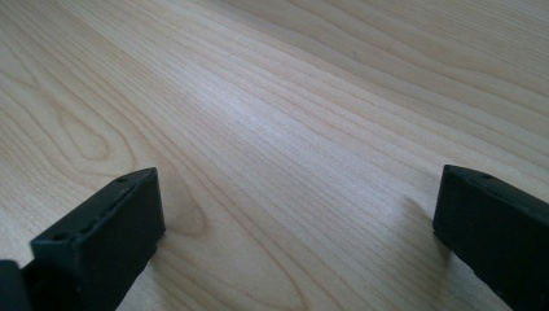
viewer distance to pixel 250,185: 10.3 centimeters
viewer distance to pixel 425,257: 9.3 centimeters
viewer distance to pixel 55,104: 11.9 centimeters
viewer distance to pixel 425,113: 11.8 centimeters
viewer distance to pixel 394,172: 10.6 centimeters
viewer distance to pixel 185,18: 14.4 centimeters
